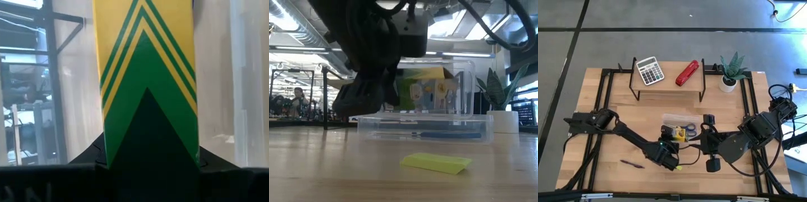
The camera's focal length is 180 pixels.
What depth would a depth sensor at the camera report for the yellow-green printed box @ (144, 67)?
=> 56 millimetres
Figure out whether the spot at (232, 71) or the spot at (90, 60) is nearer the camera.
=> the spot at (232, 71)
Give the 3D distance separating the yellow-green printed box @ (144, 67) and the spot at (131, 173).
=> 34 millimetres
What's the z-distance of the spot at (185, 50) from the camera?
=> 56 millimetres
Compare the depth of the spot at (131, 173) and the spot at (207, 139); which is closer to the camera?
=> the spot at (131, 173)
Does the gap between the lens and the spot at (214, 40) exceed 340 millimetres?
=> no
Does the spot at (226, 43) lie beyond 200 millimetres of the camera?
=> no
